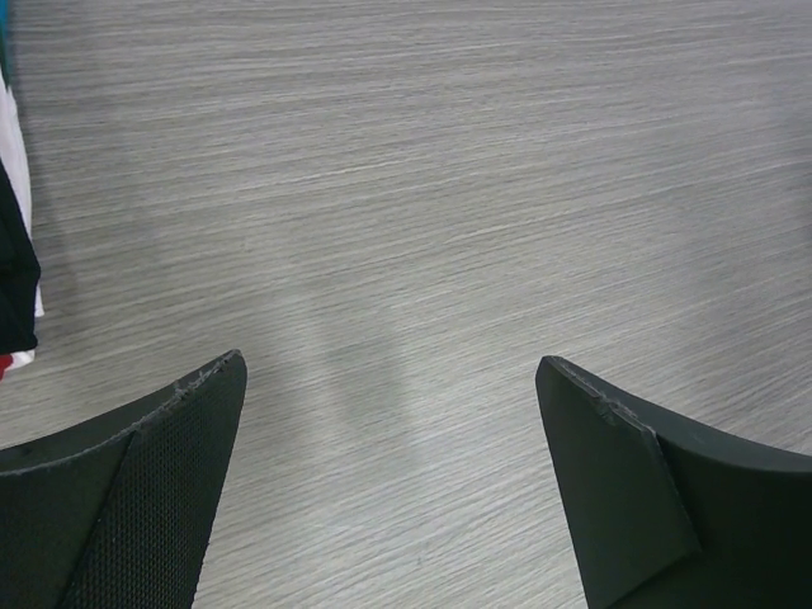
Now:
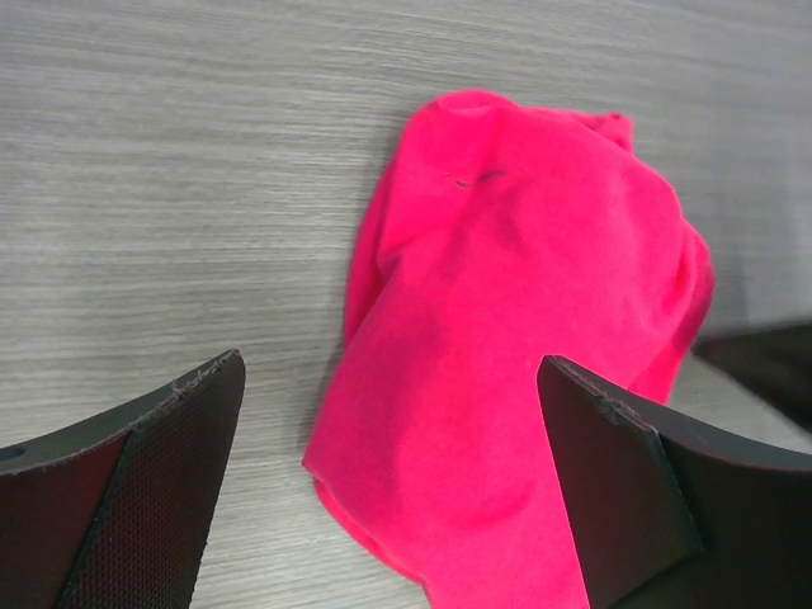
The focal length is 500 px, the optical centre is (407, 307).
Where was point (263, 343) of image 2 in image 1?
[143, 302]
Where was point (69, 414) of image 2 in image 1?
out of view
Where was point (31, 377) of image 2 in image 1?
out of view
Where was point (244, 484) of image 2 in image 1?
hidden
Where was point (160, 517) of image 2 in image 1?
on the gripper
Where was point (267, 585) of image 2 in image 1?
hidden
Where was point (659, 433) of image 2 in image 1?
on the gripper
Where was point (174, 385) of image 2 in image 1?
on the gripper
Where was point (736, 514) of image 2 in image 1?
on the gripper
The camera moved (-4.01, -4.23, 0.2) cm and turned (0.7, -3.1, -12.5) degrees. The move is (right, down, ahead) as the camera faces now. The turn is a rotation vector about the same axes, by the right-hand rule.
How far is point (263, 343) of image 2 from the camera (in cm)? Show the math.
Same point in image 1: (143, 302)
Lens distortion: small
With the camera's turn undone = (143, 302) rotated by (-0.7, 3.1, 12.5) degrees = (183, 256)
Shift in y = 256 - 343 = -87 px
Pixels from centre = 256 - 307 = -51 px
Depth = (focal length · move down - pixels from centre · move ahead) / shift = (500 · (-4.23) - (-51) · 0.2) / (-87) = (-2115 - (-10.2)) / (-87) = -2104.8 / (-87) = 24.2 cm
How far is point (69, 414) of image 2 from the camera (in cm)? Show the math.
Same point in image 1: out of view, so can't triangulate
Depth by eye ≈ 21.5 cm
